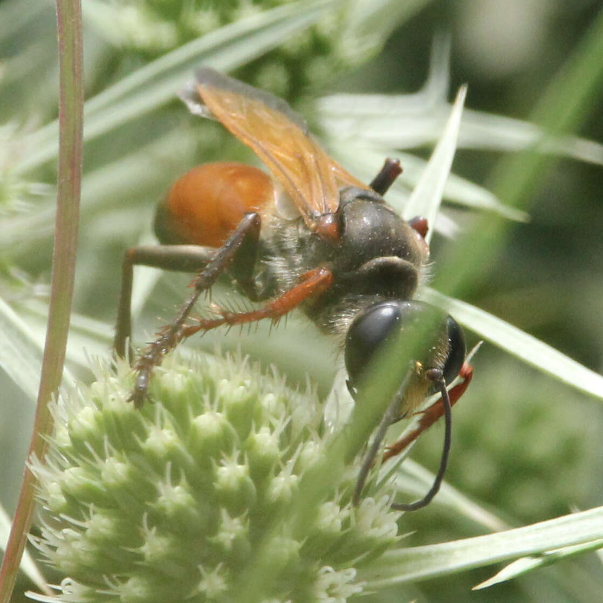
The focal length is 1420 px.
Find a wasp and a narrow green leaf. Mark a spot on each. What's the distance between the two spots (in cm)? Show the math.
Wasp: at (298, 257), depth ≈ 6.2 cm
Narrow green leaf: at (436, 169), depth ≈ 6.0 cm
Difference in the image plane ≈ 0.7 cm
Depth difference = 6.2 − 6.0 = 0.2 cm
Distance = √(difference in the image plane² + depth difference²) = √(0.7² + 0.2²) = 0.7 cm
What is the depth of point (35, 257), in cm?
6.8
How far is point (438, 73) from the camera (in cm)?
7.9
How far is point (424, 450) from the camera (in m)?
0.071
